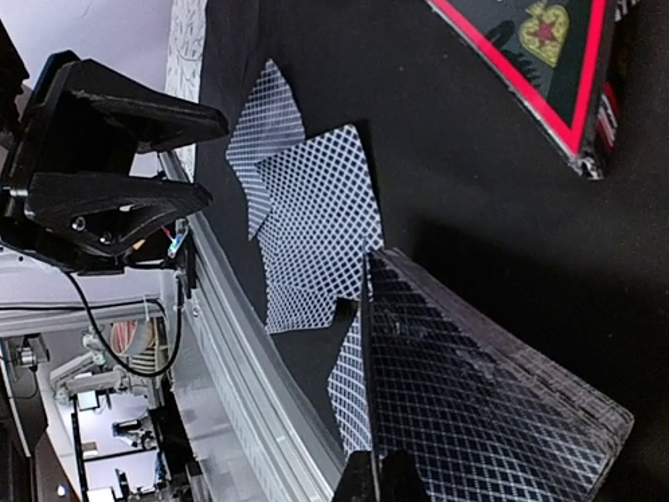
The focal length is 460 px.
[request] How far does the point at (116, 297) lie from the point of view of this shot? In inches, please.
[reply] 30 in
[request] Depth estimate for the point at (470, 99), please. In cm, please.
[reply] 11 cm
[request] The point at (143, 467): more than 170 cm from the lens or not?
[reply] Yes
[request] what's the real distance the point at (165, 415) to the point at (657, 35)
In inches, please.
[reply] 162 in
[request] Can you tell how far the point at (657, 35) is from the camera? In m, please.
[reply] 0.06 m
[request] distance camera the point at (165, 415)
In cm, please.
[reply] 360 cm
